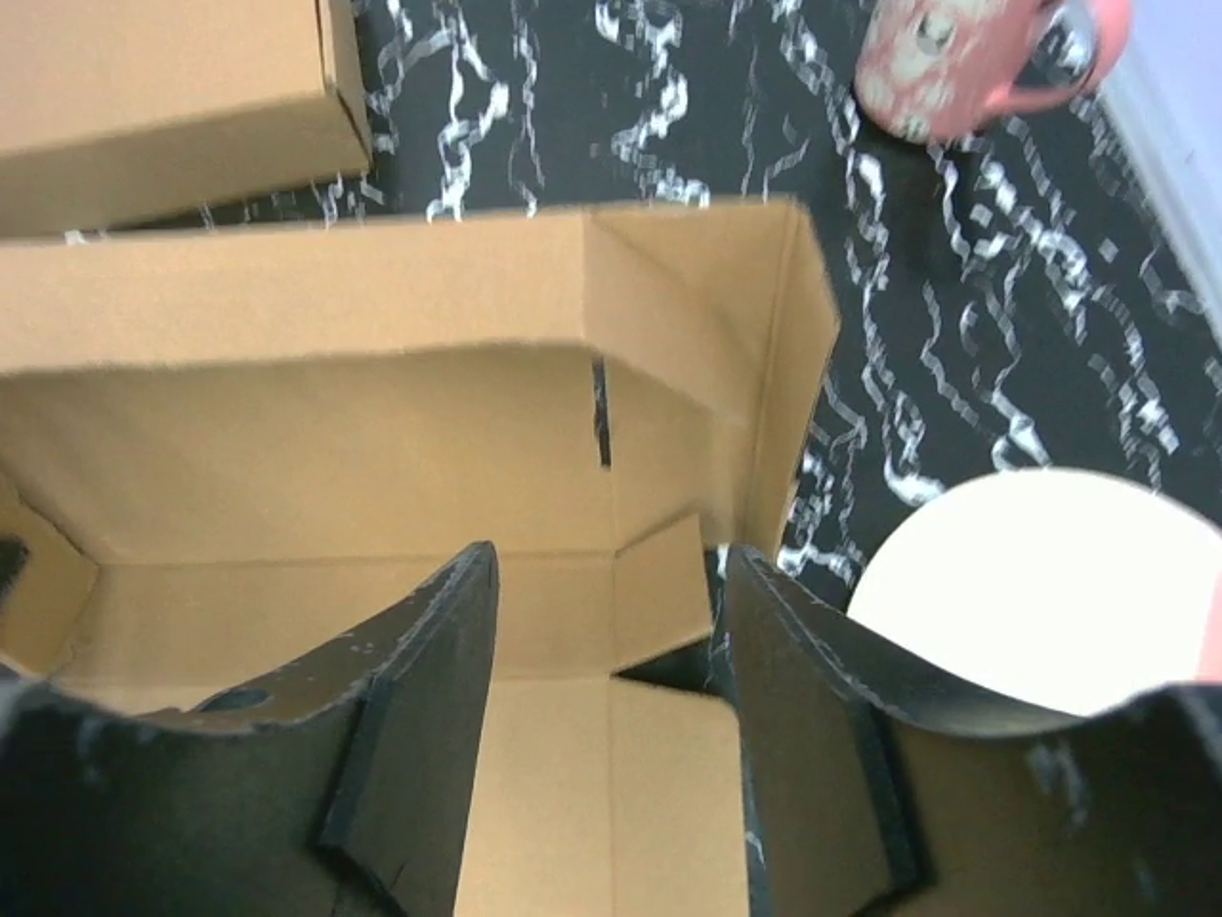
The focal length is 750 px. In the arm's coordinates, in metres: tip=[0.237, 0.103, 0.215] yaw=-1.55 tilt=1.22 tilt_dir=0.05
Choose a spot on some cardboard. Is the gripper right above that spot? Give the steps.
Cardboard: pixel (264, 421)
Spot straight below the gripper: (647, 657)
Error right in the picture ≈ -0.145 m
Error up in the picture ≈ 0.083 m
Picture right, in the arm's axes = (cos(yaw), sin(yaw)) = (cos(-1.55), sin(-1.55)) = (0.021, -1.000)
Picture up, in the arm's axes = (-sin(yaw), cos(yaw)) = (1.000, 0.021)
Move = error right * picture right + error up * picture up = -0.145 * (0.021, -1.000) + 0.083 * (1.000, 0.021) = (0.080, 0.147) m
Target = tip + move = (0.237, 0.103) + (0.080, 0.147) = (0.317, 0.250) m
Distance to move = sqrt(0.080^2 + 0.147^2) = 0.167 m
Lined up (within 0.02 m)? 0.167 >= 0.02, so no
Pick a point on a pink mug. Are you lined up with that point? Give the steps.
Pink mug: pixel (940, 62)
Spot straight below the gripper: (647, 657)
Error right in the picture ≈ 0.155 m
Error up in the picture ≈ 0.288 m
Picture right, in the arm's axes = (cos(yaw), sin(yaw)) = (cos(-1.55), sin(-1.55)) = (0.021, -1.000)
Picture up, in the arm's axes = (-sin(yaw), cos(yaw)) = (1.000, 0.021)
Move = error right * picture right + error up * picture up = 0.155 * (0.021, -1.000) + 0.288 * (1.000, 0.021) = (0.291, -0.149) m
Target = tip + move = (0.237, 0.103) + (0.291, -0.149) = (0.528, -0.046) m
Distance to move = sqrt(0.291^2 + (-0.149)^2) = 0.327 m
Lined up (within 0.02 m)? 0.327 >= 0.02, so no
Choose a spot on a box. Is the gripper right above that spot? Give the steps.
Box: pixel (155, 106)
Spot straight below the gripper: (647, 657)
Error right in the picture ≈ -0.247 m
Error up in the picture ≈ 0.272 m
Picture right, in the arm's axes = (cos(yaw), sin(yaw)) = (cos(-1.55), sin(-1.55)) = (0.021, -1.000)
Picture up, in the arm's axes = (-sin(yaw), cos(yaw)) = (1.000, 0.021)
Move = error right * picture right + error up * picture up = -0.247 * (0.021, -1.000) + 0.272 * (1.000, 0.021) = (0.267, 0.253) m
Target = tip + move = (0.237, 0.103) + (0.267, 0.253) = (0.504, 0.356) m
Distance to move = sqrt(0.267^2 + 0.253^2) = 0.368 m
Lined up (within 0.02 m)? 0.368 >= 0.02, so no
